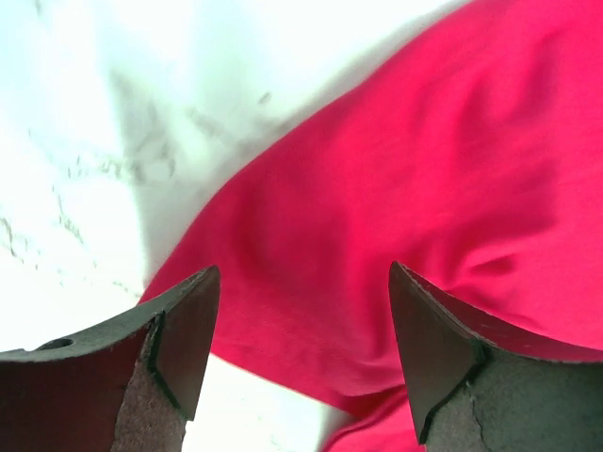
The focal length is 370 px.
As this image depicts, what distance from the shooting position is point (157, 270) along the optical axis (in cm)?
16.8

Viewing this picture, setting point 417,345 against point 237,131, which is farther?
point 237,131

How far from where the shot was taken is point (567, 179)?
0.190 m

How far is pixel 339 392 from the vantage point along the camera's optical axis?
207mm

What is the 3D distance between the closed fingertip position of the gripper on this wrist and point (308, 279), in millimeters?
26

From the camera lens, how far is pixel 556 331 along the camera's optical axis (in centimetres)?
22.1

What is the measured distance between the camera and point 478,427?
7.3 cm

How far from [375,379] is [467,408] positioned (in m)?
0.132

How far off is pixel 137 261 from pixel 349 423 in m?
0.155

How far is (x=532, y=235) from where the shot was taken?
193mm

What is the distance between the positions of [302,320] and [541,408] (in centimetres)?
13.4

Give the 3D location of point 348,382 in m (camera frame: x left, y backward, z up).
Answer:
(-0.023, -0.202, -0.086)

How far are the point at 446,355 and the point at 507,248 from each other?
0.129 meters

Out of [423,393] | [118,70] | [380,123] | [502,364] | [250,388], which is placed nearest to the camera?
[502,364]

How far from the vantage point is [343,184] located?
16.8 centimetres

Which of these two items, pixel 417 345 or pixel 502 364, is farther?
pixel 417 345

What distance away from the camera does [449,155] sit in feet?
0.586

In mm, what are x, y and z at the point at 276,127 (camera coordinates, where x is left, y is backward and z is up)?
(13, -162, 44)

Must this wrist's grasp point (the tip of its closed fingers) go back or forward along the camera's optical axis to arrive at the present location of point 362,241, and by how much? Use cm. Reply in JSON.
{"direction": "forward", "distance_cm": 2.9}

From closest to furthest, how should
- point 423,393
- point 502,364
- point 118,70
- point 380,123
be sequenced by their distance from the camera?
point 502,364 → point 423,393 → point 118,70 → point 380,123

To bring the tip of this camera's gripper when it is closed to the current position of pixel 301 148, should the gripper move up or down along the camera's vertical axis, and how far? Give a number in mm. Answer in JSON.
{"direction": "up", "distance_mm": 53}

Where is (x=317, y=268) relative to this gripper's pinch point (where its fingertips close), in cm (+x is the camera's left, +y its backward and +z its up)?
(-0.7, -2.5, -0.1)

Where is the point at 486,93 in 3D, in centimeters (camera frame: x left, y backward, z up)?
(-8.4, -17.1, 6.3)

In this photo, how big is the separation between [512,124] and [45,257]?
0.221 metres

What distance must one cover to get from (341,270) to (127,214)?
3.89 inches

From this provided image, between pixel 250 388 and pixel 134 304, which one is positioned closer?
pixel 134 304

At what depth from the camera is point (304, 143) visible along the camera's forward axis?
16.1cm
